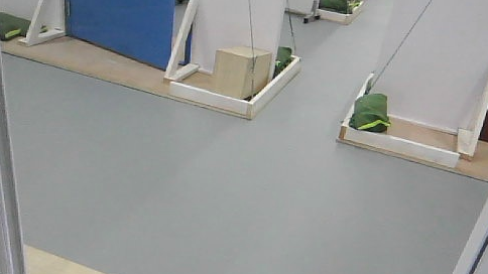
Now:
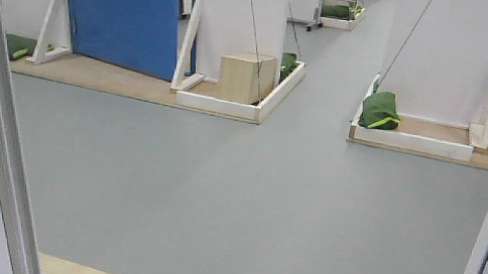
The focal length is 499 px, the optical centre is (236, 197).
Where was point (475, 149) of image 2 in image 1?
[461, 156]
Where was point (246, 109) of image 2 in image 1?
[239, 104]
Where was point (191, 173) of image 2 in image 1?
[180, 169]
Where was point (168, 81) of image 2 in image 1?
[162, 70]
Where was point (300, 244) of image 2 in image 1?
[285, 246]
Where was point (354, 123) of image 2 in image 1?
[344, 124]
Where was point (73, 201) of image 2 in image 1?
[61, 193]
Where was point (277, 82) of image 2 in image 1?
[271, 77]
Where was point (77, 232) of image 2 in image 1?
[64, 225]
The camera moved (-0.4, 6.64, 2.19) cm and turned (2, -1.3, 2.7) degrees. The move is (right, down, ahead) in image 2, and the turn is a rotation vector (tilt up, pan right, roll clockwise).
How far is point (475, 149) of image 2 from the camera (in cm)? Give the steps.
Same point in image 1: (461, 156)
Lens distortion: small
With the camera's turn undone = (461, 156) rotated by (-2, 1.3, -2.7) degrees = (472, 162)
Parallax in y = 162 − 149 = 13 px
Pixels from centre = 162 − 197 = -35 px
Depth = (focal length × move down − pixels from centre × move ahead) / parallax = (499 × 6.64 − (-35) × 2.19) / 13 = (3313.36 − (-76.65)) / 13 = 3390.01 / 13 = 260.8 cm
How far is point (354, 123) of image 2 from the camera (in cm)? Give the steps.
Same point in image 1: (344, 124)
Lens distortion: small
With the camera's turn undone = (344, 124) rotated by (-2, 1.3, -2.7) degrees = (352, 136)
Parallax in y = 136 − 123 = 13 px
Pixels from centre = 136 − 197 = -61 px
Depth = (focal length × move down − pixels from centre × move ahead) / parallax = (499 × 6.64 − (-61) × 2.19) / 13 = (3313.36 − (-133.59)) / 13 = 3446.95 / 13 = 265.1 cm
